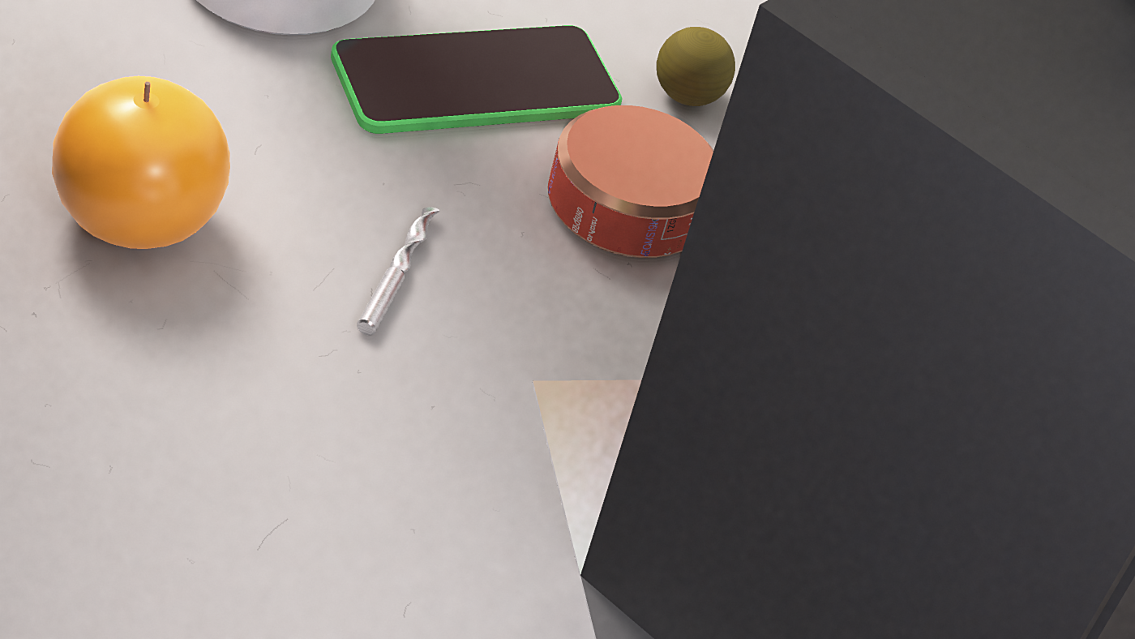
Q: If I'm looking through this camera, how far away is the phone near column 472, row 78?
Options: 115.9 centimetres | 49.3 centimetres | 75.6 centimetres
A: 115.9 centimetres
Q: If I'm looking through this camera, how far away is the ball near column 695, row 66?
Options: 355.7 centimetres | 203.2 centimetres | 66.3 centimetres | 116.1 centimetres
A: 116.1 centimetres
Q: If I'm looking through this camera, how far away is the can near column 629, row 179?
Options: 108.2 centimetres | 42.1 centimetres | 26.3 centimetres | 67.5 centimetres
A: 108.2 centimetres
Q: If I'm looking through this camera, how far away is pixel column 654, row 636?
Options: 92.2 centimetres | 46.8 centimetres | 12.0 centimetres | 23.7 centimetres
A: 92.2 centimetres
Q: If I'm looking through this camera, how far away is pixel column 674, row 70?
Options: 116.5 centimetres | 186.1 centimetres
A: 116.5 centimetres
Q: If I'm looking through this camera, how far away is pixel column 639, row 491?
Options: 88.7 centimetres | 25.4 centimetres | 13.6 centimetres | 47.5 centimetres
A: 88.7 centimetres
Q: What's the depth of pixel column 523, row 33 in this frame?
Options: 119.5 centimetres | 301.1 centimetres | 189.7 centimetres
A: 119.5 centimetres
